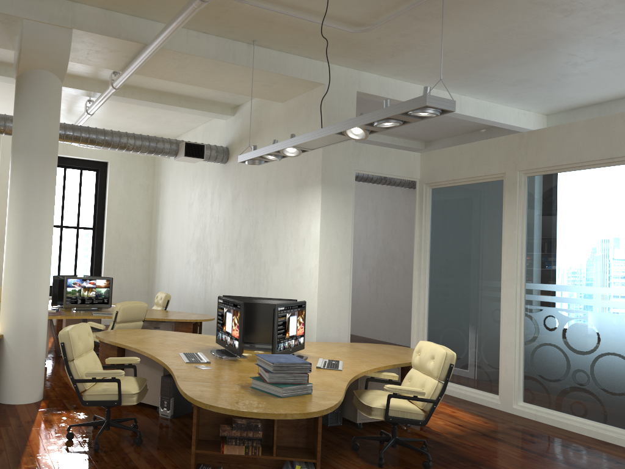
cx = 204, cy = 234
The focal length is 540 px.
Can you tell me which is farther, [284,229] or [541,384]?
[284,229]

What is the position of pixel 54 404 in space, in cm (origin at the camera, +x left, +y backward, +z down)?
(165, -596, 187)

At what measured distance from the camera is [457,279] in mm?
7437

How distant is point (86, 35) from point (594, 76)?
6.82 metres

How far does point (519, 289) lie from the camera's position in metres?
6.56

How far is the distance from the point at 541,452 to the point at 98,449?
163 inches

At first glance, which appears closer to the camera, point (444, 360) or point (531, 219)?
point (444, 360)

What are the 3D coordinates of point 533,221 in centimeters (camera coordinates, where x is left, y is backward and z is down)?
(-396, -651, -16)

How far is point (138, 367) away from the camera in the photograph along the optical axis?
237 inches

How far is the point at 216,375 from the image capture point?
4384 mm

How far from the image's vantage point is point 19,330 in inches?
233

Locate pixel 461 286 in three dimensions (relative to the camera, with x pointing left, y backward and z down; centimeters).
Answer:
(-350, -738, 71)

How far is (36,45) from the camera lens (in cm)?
588

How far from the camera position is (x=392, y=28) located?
246 inches

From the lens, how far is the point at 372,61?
7.29m

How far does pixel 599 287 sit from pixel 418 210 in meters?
2.65

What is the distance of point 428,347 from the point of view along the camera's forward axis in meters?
4.86

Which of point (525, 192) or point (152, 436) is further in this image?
point (525, 192)

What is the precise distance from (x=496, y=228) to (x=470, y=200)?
1.83 feet

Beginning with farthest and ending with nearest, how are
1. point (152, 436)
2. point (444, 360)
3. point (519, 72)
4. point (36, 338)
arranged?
point (519, 72)
point (36, 338)
point (152, 436)
point (444, 360)

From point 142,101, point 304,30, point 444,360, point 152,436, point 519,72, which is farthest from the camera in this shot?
point 142,101

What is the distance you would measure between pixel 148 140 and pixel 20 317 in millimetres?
4283

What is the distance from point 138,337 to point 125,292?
711cm
